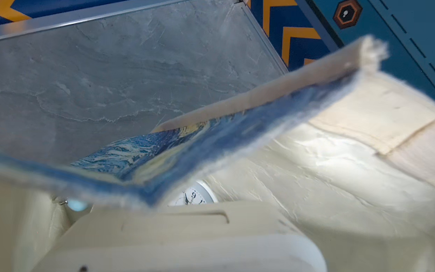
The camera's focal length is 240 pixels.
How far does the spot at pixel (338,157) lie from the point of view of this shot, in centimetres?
13.1 cm
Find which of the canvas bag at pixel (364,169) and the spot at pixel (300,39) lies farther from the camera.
the spot at pixel (300,39)
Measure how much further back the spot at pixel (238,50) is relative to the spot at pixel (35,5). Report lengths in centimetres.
13.1 cm
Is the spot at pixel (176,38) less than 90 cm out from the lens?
yes
